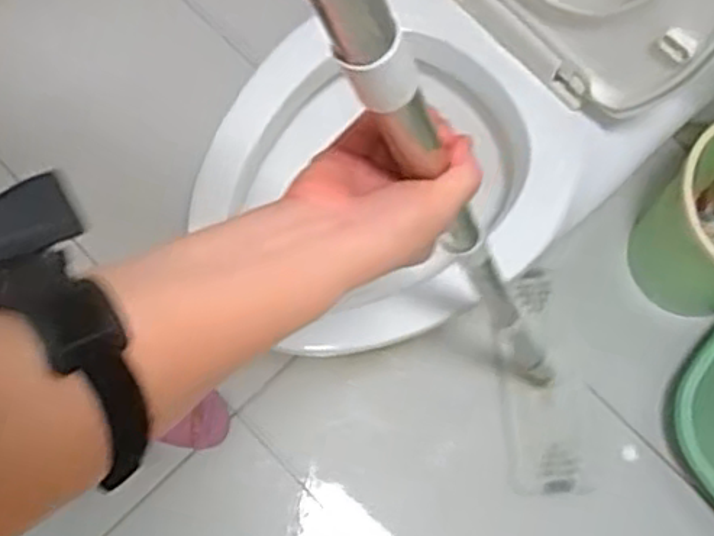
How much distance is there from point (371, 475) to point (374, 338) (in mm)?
465

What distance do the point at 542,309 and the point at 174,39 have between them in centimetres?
68.1

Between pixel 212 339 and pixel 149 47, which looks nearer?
pixel 212 339

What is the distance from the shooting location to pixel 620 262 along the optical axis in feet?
3.99

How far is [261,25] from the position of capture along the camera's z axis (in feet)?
4.19

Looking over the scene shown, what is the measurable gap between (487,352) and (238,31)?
1.991 feet

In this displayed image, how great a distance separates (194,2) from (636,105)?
0.74 m

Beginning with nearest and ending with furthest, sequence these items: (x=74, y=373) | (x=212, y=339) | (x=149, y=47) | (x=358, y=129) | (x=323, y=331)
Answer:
(x=74, y=373) < (x=212, y=339) < (x=358, y=129) < (x=323, y=331) < (x=149, y=47)

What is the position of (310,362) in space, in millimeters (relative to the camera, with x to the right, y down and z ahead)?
(-71, 142, 1236)

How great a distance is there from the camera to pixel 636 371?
3.885ft

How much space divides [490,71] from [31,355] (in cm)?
72.6

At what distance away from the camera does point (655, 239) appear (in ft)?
3.79

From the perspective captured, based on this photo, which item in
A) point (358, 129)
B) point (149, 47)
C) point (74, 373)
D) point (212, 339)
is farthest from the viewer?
point (149, 47)

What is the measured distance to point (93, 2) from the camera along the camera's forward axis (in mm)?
1309

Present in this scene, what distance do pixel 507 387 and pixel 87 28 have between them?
2.742ft

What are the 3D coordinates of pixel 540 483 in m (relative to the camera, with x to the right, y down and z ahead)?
(0.245, 0.292, 1.144)

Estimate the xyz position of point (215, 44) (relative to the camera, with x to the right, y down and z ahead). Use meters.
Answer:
(-0.218, -0.338, 1.277)

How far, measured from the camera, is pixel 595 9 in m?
0.78

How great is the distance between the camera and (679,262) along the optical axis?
3.737 ft

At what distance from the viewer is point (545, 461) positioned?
114.5cm

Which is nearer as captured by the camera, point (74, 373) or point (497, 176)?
point (74, 373)

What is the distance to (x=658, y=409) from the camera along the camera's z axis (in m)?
1.17
